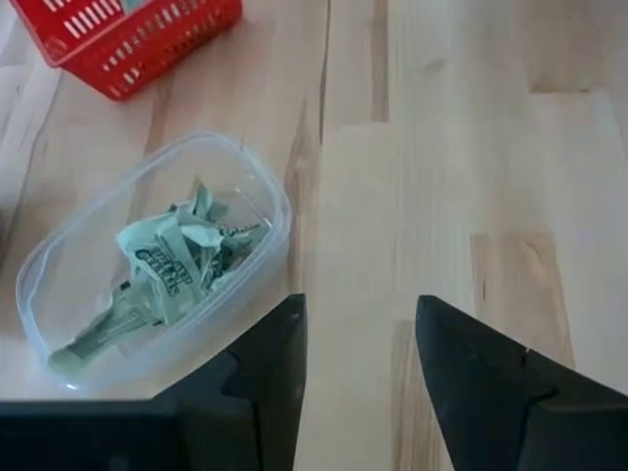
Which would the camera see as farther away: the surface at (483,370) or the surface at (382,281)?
the surface at (382,281)
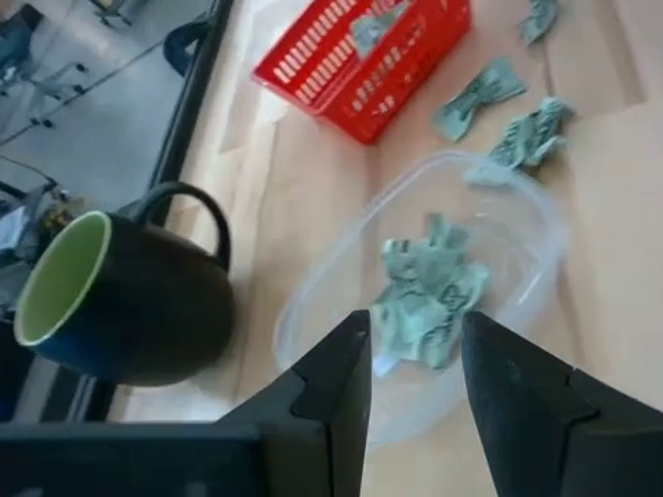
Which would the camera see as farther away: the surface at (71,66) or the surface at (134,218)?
the surface at (71,66)
